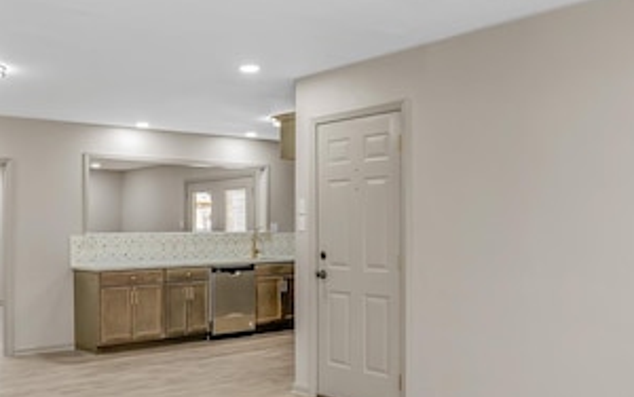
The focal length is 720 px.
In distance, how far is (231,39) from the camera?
180 inches

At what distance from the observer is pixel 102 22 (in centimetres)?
414

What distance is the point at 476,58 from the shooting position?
4.49m

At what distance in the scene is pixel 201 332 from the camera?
8.06 meters

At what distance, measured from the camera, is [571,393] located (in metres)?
3.92

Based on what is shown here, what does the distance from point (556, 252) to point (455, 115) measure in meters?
1.07

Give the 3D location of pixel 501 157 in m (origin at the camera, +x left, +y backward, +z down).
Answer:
(-1.06, -4.32, -0.22)

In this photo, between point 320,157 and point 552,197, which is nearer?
point 552,197

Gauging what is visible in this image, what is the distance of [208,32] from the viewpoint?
4432mm

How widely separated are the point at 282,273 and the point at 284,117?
290cm

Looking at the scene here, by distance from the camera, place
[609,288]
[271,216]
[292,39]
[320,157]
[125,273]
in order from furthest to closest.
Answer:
[271,216], [125,273], [320,157], [292,39], [609,288]

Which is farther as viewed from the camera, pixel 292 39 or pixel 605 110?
pixel 292 39

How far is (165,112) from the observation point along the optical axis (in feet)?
23.9

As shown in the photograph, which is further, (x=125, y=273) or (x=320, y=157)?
(x=125, y=273)

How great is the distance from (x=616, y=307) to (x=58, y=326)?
5667 millimetres

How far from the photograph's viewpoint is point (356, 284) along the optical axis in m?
5.14

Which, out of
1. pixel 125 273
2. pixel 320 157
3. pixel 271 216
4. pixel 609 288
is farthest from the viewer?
pixel 271 216

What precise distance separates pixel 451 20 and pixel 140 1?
5.68 ft

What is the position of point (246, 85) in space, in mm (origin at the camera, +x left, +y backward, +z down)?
(600, -6001, -918)

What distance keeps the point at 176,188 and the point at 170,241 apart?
3767 millimetres

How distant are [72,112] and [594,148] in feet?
16.6

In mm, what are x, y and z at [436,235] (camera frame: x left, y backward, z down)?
(-744, -4632, 246)

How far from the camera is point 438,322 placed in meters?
4.58
